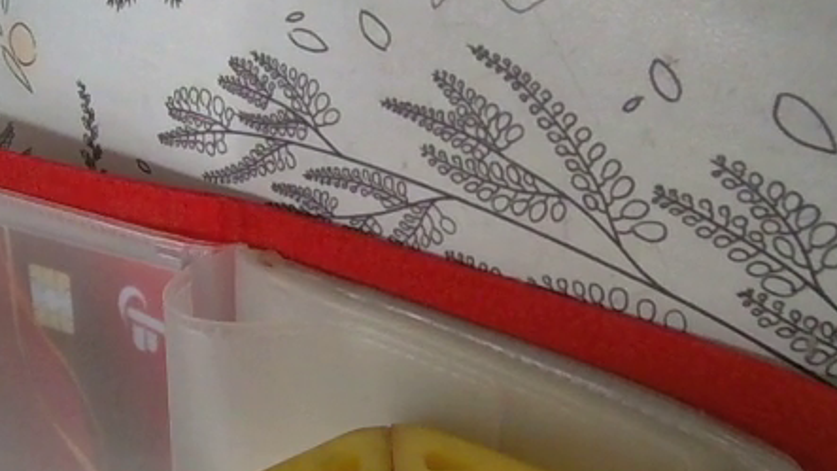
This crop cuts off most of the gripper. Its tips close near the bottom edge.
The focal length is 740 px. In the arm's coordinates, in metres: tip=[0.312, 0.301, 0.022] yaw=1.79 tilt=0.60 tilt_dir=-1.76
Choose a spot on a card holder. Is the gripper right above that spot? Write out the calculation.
Card holder: at (529, 305)
Going straight down, the gripper lands at: (426, 430)
Gap right in the image ≈ 0.015 m
Gap up in the image ≈ 0.021 m
Image right, in the arm's axes = (cos(yaw), sin(yaw)) = (cos(1.79), sin(1.79)) = (-0.217, 0.976)
Image up, in the arm's axes = (-sin(yaw), cos(yaw)) = (-0.976, -0.217)
Move = gap right × image right + gap up × image up = 0.015 × (-0.217, 0.976) + 0.021 × (-0.976, -0.217) = (-0.024, 0.010) m
Goal = tip + move = (0.312, 0.301) + (-0.024, 0.010) = (0.288, 0.311) m
Distance to move = √((-0.024)² + 0.010²) = 0.026 m
Lined up (within 0.02 m)? 0.026 ≥ 0.02, so no
